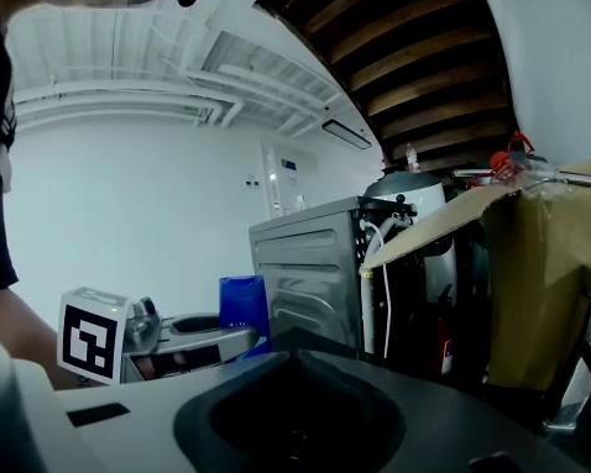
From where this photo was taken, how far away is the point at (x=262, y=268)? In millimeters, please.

~738 millimeters

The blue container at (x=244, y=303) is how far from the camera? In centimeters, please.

~19 centimeters

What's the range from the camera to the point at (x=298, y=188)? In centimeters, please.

~254 centimeters

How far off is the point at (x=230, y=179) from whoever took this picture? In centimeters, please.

~204 centimeters

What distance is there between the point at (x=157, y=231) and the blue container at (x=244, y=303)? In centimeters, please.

~182 centimeters

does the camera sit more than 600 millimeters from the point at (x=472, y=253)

yes

